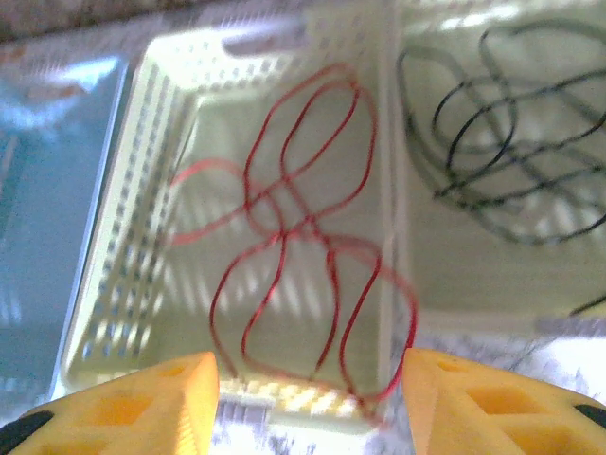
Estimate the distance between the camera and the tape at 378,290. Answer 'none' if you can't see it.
none
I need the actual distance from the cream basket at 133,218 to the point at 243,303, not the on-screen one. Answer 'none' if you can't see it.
approximately 4.5 inches
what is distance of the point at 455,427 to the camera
approximately 2.5 inches
